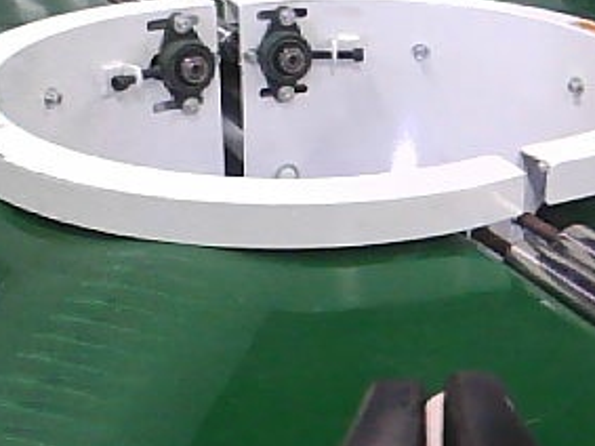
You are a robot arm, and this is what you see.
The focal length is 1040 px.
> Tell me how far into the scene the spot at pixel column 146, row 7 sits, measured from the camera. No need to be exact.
108 centimeters
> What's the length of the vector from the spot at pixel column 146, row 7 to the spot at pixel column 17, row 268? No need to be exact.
50 centimeters
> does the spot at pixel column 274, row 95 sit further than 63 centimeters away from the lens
Yes
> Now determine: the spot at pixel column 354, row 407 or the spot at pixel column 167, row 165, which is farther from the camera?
The spot at pixel column 167, row 165
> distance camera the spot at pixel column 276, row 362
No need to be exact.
55 centimeters
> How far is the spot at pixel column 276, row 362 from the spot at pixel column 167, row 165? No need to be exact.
60 centimeters
